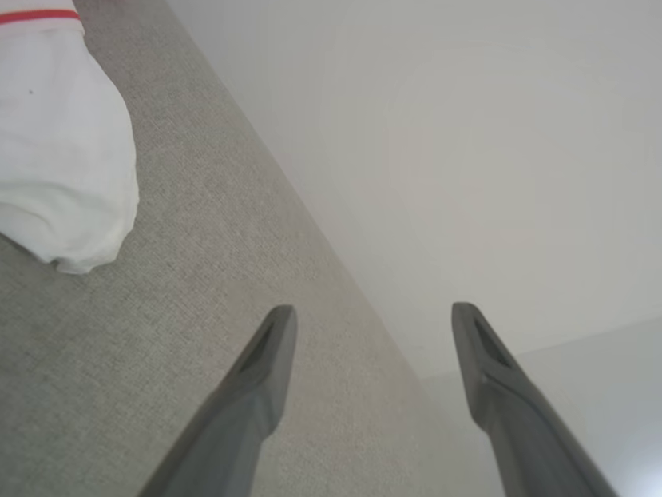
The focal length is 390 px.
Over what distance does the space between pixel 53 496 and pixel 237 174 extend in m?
0.232

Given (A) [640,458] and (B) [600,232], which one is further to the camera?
(A) [640,458]

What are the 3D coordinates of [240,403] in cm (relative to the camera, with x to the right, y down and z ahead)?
(-1.7, 2.9, 7.5)

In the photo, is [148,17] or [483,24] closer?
[148,17]

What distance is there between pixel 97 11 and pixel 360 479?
371 mm

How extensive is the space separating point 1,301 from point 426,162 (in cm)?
50.9

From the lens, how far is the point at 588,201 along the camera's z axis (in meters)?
0.548

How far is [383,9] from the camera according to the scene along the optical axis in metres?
0.466

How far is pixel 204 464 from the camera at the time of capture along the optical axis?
0.210 ft

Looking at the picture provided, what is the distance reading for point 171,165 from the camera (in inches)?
10.13

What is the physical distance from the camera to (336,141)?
57.5cm

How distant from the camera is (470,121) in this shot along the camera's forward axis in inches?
20.43

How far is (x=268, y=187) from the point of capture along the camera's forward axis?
361 millimetres

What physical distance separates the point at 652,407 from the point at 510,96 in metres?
0.818

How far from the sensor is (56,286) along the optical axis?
172 mm

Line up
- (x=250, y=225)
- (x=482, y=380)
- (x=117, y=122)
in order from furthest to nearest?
1. (x=250, y=225)
2. (x=117, y=122)
3. (x=482, y=380)

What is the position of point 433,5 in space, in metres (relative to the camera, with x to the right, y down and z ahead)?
(0.120, -0.289, 0.451)

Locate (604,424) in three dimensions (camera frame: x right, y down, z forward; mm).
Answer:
(660, 431, 863)

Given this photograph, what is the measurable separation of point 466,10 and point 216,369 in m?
0.471

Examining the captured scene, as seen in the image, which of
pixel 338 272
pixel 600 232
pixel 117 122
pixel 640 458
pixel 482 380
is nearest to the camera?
pixel 482 380

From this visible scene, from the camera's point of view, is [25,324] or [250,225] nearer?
[25,324]

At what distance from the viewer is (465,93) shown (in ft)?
1.641

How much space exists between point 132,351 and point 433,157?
0.476 m
